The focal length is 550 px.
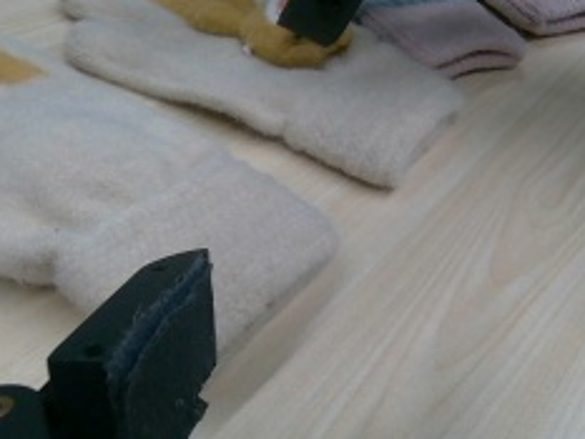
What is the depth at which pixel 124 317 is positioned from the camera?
76 millimetres

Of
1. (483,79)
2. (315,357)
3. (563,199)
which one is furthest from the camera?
(483,79)

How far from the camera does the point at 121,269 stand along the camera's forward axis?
0.501ft

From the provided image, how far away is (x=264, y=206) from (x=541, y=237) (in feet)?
0.358

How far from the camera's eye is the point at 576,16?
0.320 m

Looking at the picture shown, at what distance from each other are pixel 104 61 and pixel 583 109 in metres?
0.232

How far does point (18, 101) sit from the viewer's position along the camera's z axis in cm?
20.7

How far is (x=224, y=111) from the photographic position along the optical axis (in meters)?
0.234

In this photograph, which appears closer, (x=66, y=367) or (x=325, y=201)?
(x=66, y=367)

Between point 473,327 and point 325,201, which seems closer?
point 473,327

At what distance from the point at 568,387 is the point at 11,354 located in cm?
16.4

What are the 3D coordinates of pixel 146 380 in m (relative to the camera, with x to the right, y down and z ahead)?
(-0.019, 0.021, 0.074)

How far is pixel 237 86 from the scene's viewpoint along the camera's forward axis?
238 millimetres

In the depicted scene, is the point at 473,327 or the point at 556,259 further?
the point at 556,259

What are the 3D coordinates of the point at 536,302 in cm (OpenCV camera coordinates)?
(8.5, 2.9, 18.0)

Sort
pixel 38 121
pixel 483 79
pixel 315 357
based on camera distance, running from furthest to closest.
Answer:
pixel 483 79 > pixel 38 121 > pixel 315 357

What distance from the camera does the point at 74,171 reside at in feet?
0.571

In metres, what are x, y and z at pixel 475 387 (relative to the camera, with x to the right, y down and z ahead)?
(0.056, 0.051, 0.158)

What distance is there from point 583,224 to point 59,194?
190 millimetres

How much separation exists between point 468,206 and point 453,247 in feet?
0.079

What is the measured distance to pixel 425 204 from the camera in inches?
8.32

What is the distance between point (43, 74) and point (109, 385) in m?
0.201

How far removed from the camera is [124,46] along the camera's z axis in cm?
25.5
